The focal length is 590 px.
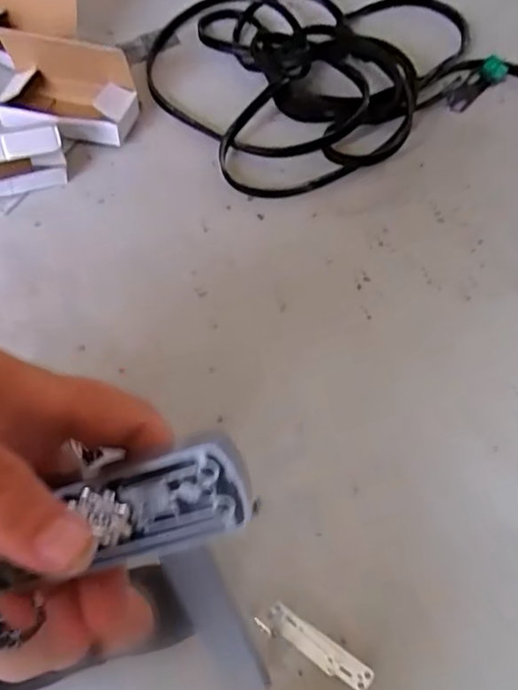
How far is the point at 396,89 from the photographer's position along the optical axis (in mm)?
1144

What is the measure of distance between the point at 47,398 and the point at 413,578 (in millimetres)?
604

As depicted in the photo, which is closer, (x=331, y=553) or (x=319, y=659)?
(x=319, y=659)

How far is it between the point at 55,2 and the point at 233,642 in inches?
44.36

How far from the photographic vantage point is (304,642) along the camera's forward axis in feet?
2.007

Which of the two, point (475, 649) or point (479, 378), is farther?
point (479, 378)

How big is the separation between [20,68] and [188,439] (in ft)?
2.458

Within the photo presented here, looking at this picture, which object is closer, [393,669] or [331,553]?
[393,669]

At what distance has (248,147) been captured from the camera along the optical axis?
1.069 m

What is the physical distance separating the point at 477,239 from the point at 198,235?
43.6cm

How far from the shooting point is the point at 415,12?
4.249 feet

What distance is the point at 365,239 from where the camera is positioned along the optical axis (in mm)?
976

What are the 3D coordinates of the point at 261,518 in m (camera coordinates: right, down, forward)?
(0.003, 0.207, 0.675)

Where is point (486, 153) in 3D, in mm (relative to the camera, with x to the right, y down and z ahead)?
(384, -313, 1105)

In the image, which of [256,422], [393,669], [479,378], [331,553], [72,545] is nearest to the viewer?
[72,545]

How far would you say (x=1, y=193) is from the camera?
960 millimetres

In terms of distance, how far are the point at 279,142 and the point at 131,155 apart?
0.841 ft

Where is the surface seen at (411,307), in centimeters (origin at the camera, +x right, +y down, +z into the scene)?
(22.1, -4.8, 89.9)

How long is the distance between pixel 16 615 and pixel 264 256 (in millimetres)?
790

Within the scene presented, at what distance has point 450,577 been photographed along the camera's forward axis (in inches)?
26.16

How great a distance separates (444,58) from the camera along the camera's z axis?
1270mm

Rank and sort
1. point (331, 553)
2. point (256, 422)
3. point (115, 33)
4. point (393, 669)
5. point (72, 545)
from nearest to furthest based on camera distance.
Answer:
1. point (72, 545)
2. point (393, 669)
3. point (331, 553)
4. point (256, 422)
5. point (115, 33)

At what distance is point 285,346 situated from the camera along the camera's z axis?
83.3 centimetres
